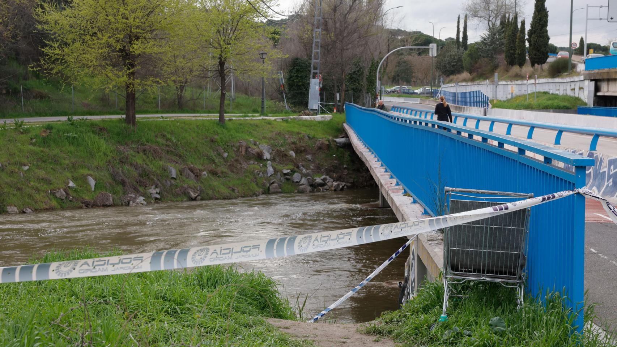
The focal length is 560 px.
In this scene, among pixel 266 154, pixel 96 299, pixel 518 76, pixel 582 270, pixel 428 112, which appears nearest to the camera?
pixel 582 270

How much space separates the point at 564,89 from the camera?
151 feet

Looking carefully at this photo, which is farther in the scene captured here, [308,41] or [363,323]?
[308,41]

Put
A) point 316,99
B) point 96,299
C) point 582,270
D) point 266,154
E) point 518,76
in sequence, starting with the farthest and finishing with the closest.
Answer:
1. point 518,76
2. point 316,99
3. point 266,154
4. point 96,299
5. point 582,270

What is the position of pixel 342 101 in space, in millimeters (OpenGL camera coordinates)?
(2840, 5996, -46469)

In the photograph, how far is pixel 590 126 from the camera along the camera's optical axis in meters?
26.0

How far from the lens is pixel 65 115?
109 feet

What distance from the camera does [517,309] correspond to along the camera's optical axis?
4383mm

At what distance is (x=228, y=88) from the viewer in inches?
2142

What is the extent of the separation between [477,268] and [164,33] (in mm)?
25342

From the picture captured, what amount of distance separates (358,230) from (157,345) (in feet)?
5.57

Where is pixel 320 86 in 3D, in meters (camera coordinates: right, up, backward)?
(0.96, 6.84, -44.12)

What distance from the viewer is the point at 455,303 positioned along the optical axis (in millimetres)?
4855

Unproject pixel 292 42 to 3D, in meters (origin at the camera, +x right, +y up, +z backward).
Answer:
(-1.62, 13.46, -57.56)

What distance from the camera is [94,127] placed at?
26.4 m

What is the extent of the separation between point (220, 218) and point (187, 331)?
15814 millimetres

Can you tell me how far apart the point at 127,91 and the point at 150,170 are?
4193 mm

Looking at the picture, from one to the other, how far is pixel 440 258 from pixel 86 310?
374 centimetres

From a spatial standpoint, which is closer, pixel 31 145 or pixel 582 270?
pixel 582 270

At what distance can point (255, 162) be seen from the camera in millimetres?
30125

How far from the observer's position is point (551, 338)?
151 inches

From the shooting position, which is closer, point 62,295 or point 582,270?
point 582,270

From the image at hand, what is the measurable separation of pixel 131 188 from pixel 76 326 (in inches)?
822
